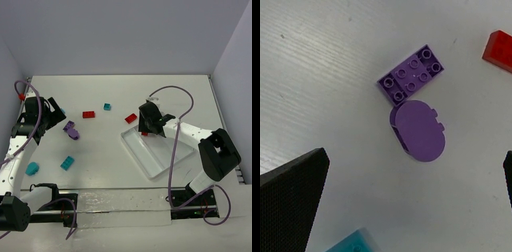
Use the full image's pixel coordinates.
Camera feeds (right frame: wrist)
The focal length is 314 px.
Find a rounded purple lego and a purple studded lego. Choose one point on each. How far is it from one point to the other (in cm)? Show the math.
Rounded purple lego: at (418, 131), depth ≈ 30.1 cm
Purple studded lego: at (410, 74), depth ≈ 30.7 cm
Offset in the image plane ≈ 5.6 cm
Depth offset = 30.7 - 30.1 = 0.6 cm
Straight-line distance = √(offset in the image plane² + depth offset²) = √(5.6² + 0.6²) = 5.6 cm
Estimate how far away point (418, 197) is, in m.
0.34
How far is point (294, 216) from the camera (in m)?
0.11
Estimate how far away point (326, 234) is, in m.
0.31
